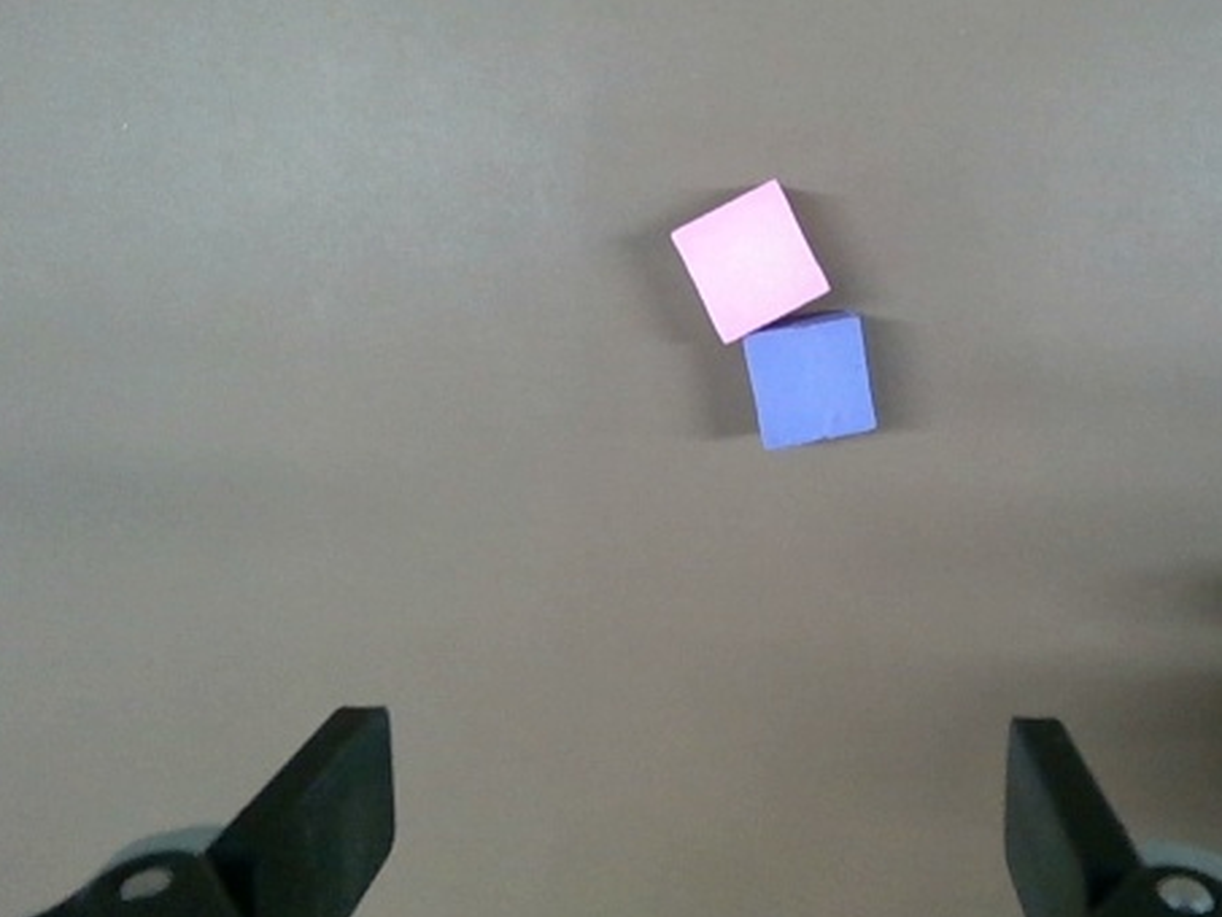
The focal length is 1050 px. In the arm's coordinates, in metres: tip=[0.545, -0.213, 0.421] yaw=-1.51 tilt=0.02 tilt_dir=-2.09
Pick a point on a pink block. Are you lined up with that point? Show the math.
Pink block: pixel (748, 257)
Spot straight below the gripper: (739, 413)
Error right in the image ≈ 0.007 m
Error up in the image ≈ 0.087 m
Image right, in the arm's axes = (cos(yaw), sin(yaw)) = (cos(-1.51), sin(-1.51)) = (0.061, -0.998)
Image up, in the arm's axes = (-sin(yaw), cos(yaw)) = (0.998, 0.061)
Move = error right × image right + error up × image up = 0.007 × (0.061, -0.998) + 0.087 × (0.998, 0.061) = (0.087, -0.002) m
Goal = tip + move = (0.545, -0.213) + (0.087, -0.002) = (0.632, -0.215) m
Length of the move = √(0.087² + (-0.002)²) = 0.087 m
Lined up (within 0.02 m)? 0.087 ≥ 0.02, so no
